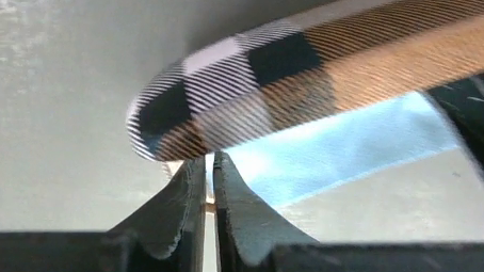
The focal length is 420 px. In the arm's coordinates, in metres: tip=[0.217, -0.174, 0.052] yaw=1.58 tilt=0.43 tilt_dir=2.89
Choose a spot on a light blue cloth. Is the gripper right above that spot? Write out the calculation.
Light blue cloth: at (291, 164)
Spot straight below the gripper: (198, 112)
Offset right in the image ≈ 0.038 m
Offset up in the image ≈ -0.017 m
Image right, in the arm's axes = (cos(yaw), sin(yaw)) = (cos(1.58), sin(1.58)) = (-0.009, 1.000)
Image up, in the arm's axes = (-sin(yaw), cos(yaw)) = (-1.000, -0.009)
Move = offset right * image right + offset up * image up = 0.038 * (-0.009, 1.000) + (-0.017) * (-1.000, -0.009) = (0.017, 0.038) m
New position = tip + move = (0.217, -0.174) + (0.017, 0.038) = (0.234, -0.136) m
Distance to move = sqrt(0.017^2 + 0.038^2) = 0.042 m
Lined up (within 0.02 m)? 0.042 >= 0.02, so no
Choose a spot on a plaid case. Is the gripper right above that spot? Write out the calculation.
Plaid case: at (457, 22)
Spot straight below the gripper: (198, 112)
Offset right in the image ≈ 0.058 m
Offset up in the image ≈ 0.056 m
Image right, in the arm's axes = (cos(yaw), sin(yaw)) = (cos(1.58), sin(1.58)) = (-0.009, 1.000)
Image up, in the arm's axes = (-sin(yaw), cos(yaw)) = (-1.000, -0.009)
Move = offset right * image right + offset up * image up = 0.058 * (-0.009, 1.000) + 0.056 * (-1.000, -0.009) = (-0.057, 0.057) m
New position = tip + move = (0.217, -0.174) + (-0.057, 0.057) = (0.160, -0.117) m
Distance to move = sqrt((-0.057)^2 + 0.057^2) = 0.081 m
Lined up (within 0.02 m)? 0.081 >= 0.02, so no
